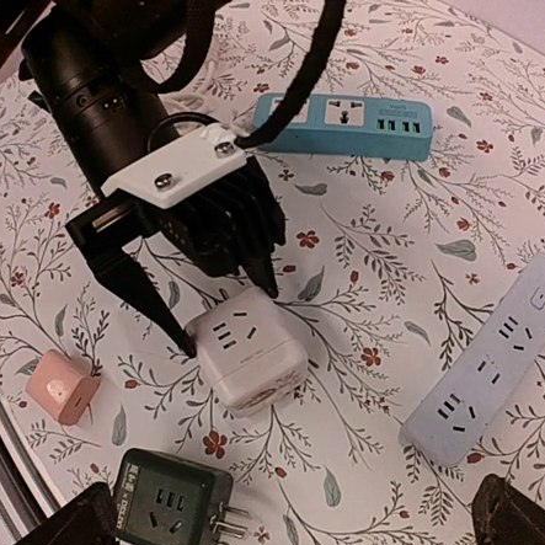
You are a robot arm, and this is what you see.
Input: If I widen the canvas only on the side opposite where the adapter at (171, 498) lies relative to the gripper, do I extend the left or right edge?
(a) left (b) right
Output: (b)
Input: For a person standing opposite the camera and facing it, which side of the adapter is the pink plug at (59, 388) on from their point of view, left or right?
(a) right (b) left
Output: (a)
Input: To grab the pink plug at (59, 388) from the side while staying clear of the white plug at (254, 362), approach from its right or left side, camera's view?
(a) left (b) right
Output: (a)
